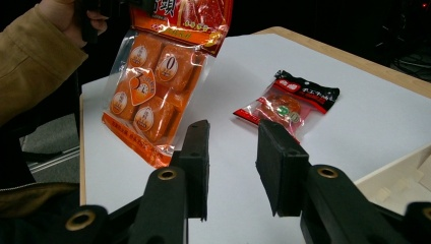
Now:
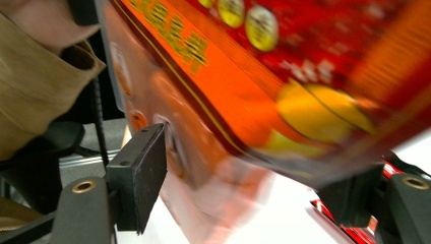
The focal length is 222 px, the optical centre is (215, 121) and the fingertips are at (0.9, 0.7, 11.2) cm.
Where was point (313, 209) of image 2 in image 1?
[236, 118]
